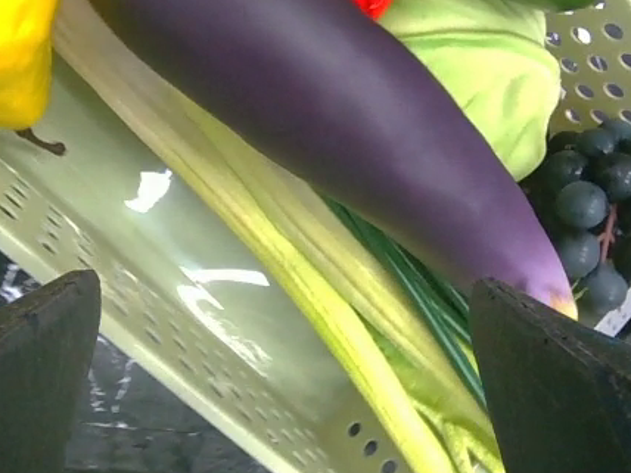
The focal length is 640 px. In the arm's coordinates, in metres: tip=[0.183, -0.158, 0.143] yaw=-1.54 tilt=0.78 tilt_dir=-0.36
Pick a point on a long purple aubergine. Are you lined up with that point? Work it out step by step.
Long purple aubergine: at (311, 77)
Where the gripper would land, going straight down: (176, 209)
Offset right in the image ≈ 0.010 m
Offset up in the image ≈ 0.050 m
Image right, in the arm's axes = (cos(yaw), sin(yaw)) = (cos(-1.54), sin(-1.54)) = (0.031, -1.000)
Image up, in the arm's axes = (-sin(yaw), cos(yaw)) = (1.000, 0.031)
Move = offset right · image right + offset up · image up = 0.010 · (0.031, -1.000) + 0.050 · (1.000, 0.031) = (0.050, -0.008) m
Target = tip + move = (0.183, -0.158) + (0.050, -0.008) = (0.233, -0.166) m
Distance to move = √(0.050² + (-0.008)²) = 0.051 m
Lined up (within 0.02 m)? 0.051 ≥ 0.02, so no
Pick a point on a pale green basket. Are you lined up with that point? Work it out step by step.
Pale green basket: at (149, 254)
Where the gripper would land, going straight down: (176, 209)
Offset right in the image ≈ -0.012 m
Offset up in the image ≈ -0.019 m
Image right, in the arm's axes = (cos(yaw), sin(yaw)) = (cos(-1.54), sin(-1.54)) = (0.031, -1.000)
Image up, in the arm's axes = (-sin(yaw), cos(yaw)) = (1.000, 0.031)
Move = offset right · image right + offset up · image up = -0.012 · (0.031, -1.000) + (-0.019) · (1.000, 0.031) = (-0.019, 0.011) m
Target = tip + move = (0.183, -0.158) + (-0.019, 0.011) = (0.164, -0.147) m
Distance to move = √((-0.019)² + 0.011²) = 0.022 m
Lined up (within 0.02 m)? 0.022 ≥ 0.02, so no
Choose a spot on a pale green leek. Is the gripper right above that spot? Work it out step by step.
Pale green leek: at (341, 298)
Where the gripper would land, going straight down: (176, 209)
Offset right in the image ≈ 0.046 m
Offset up in the image ≈ -0.025 m
Image right, in the arm's axes = (cos(yaw), sin(yaw)) = (cos(-1.54), sin(-1.54)) = (0.031, -1.000)
Image up, in the arm's axes = (-sin(yaw), cos(yaw)) = (1.000, 0.031)
Move = offset right · image right + offset up · image up = 0.046 · (0.031, -1.000) + (-0.025) · (1.000, 0.031) = (-0.024, -0.047) m
Target = tip + move = (0.183, -0.158) + (-0.024, -0.047) = (0.159, -0.205) m
Distance to move = √((-0.024)² + (-0.047)²) = 0.053 m
Lined up (within 0.02 m)? 0.053 ≥ 0.02, so no
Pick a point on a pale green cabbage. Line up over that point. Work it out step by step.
Pale green cabbage: at (481, 62)
Where the gripper would land, going straight down: (176, 209)
Offset right in the image ≈ 0.081 m
Offset up in the image ≈ 0.057 m
Image right, in the arm's axes = (cos(yaw), sin(yaw)) = (cos(-1.54), sin(-1.54)) = (0.031, -1.000)
Image up, in the arm's axes = (-sin(yaw), cos(yaw)) = (1.000, 0.031)
Move = offset right · image right + offset up · image up = 0.081 · (0.031, -1.000) + 0.057 · (1.000, 0.031) = (0.060, -0.079) m
Target = tip + move = (0.183, -0.158) + (0.060, -0.079) = (0.243, -0.237) m
Distance to move = √(0.060² + (-0.079)²) = 0.099 m
Already lined up (within 0.02 m)? 0.099 ≥ 0.02, so no
